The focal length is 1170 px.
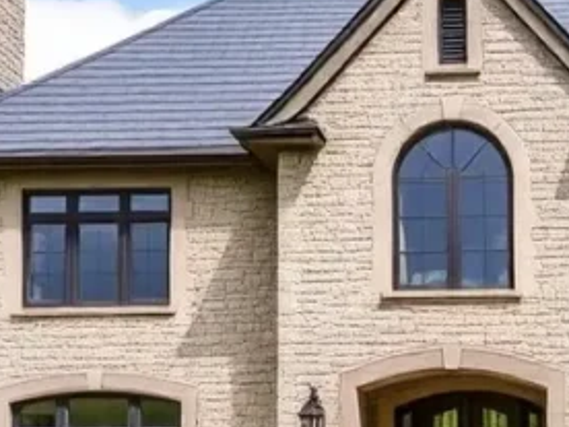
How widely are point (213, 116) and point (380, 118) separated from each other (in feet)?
9.90

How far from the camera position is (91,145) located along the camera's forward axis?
16.2 m

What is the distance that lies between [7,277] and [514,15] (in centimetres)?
754

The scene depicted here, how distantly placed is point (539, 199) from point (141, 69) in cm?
677

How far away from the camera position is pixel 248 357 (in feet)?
51.1

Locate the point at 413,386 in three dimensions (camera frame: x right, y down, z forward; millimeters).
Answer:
(1698, 2295, 15372)

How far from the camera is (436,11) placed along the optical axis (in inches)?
564

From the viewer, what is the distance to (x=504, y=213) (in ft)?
46.4

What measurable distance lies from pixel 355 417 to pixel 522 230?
119 inches

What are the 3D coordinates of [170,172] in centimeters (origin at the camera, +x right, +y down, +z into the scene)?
(-149, -54, 1604)

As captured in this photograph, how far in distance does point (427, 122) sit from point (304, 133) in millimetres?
1510

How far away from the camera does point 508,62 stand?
46.4 feet

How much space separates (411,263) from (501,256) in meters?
1.12

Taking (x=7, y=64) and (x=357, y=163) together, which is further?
(x=7, y=64)

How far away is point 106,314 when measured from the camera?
15927 mm

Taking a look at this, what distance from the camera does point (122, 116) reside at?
1679 cm

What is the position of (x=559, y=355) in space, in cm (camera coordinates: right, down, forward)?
(326, 169, 1361)

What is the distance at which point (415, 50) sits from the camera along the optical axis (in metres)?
14.4

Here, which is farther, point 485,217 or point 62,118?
point 62,118

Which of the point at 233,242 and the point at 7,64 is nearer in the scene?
the point at 233,242

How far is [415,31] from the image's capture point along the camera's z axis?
14.4 meters
